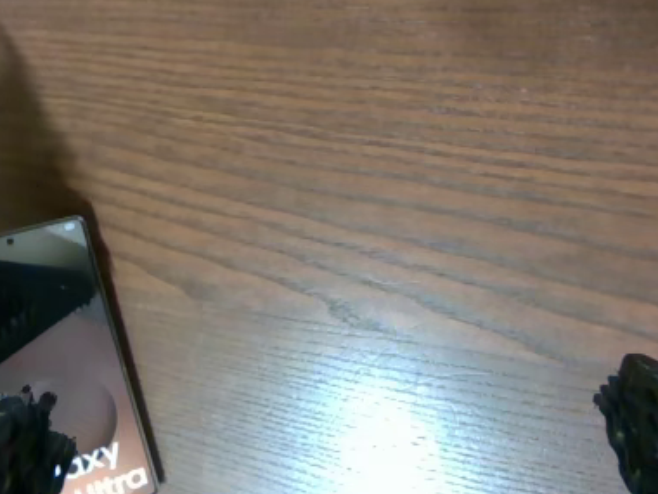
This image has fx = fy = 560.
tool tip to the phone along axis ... 17.9 cm.
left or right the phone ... Left.
